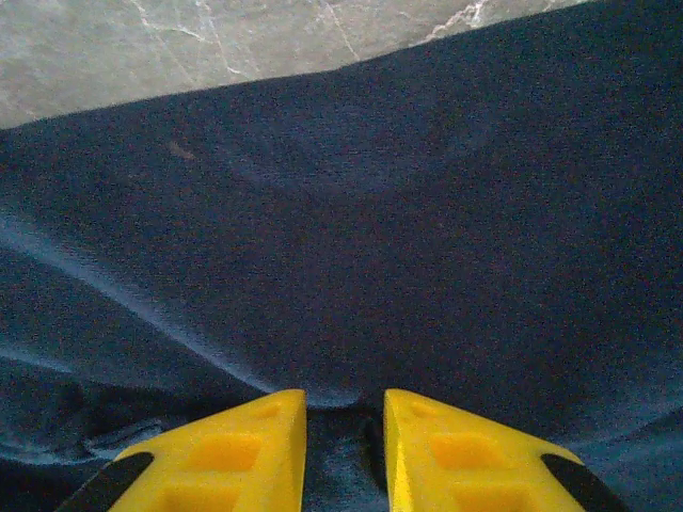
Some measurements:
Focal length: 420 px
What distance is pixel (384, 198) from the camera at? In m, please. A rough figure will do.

0.11 meters

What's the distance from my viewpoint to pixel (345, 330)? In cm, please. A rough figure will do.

11 centimeters

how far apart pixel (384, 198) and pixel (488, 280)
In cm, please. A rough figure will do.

3 centimeters

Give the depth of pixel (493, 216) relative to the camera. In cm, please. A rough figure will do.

10 centimeters

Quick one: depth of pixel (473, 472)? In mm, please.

60 millimeters

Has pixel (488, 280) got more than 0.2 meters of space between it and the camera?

No

